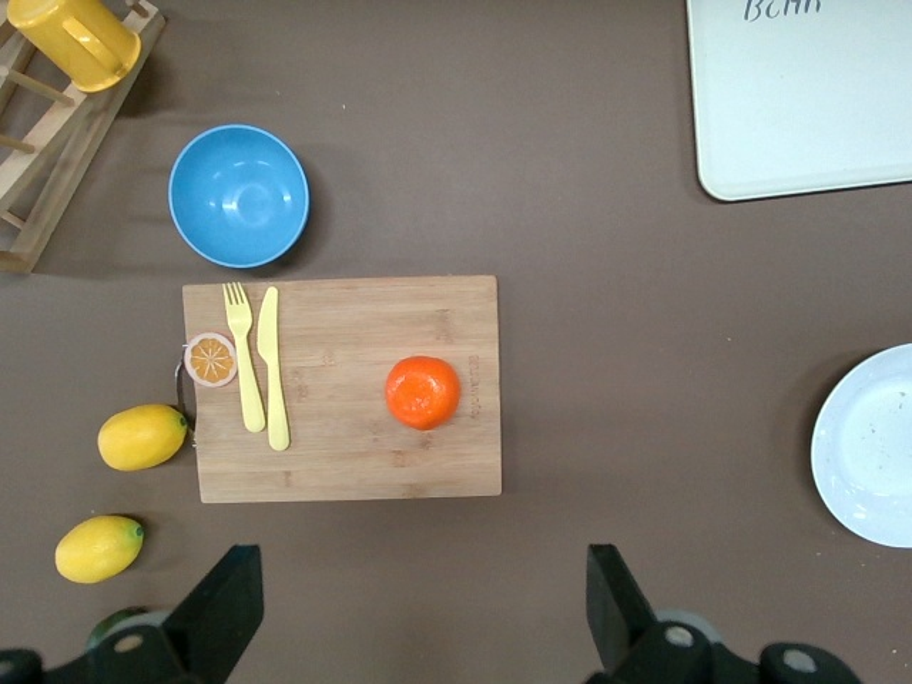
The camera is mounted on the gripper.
**Considering only width, is the orange at (422, 384) too wide to pass between fingers opened to 4 centimeters?**
Yep

**To bring the plate at (862, 433) to the orange at (422, 384), should the robot move it toward the left or the right side of the image?**
left

**To get to the cutting board at (346, 331), must the plate at (862, 433) move right or left in the picture?**
left

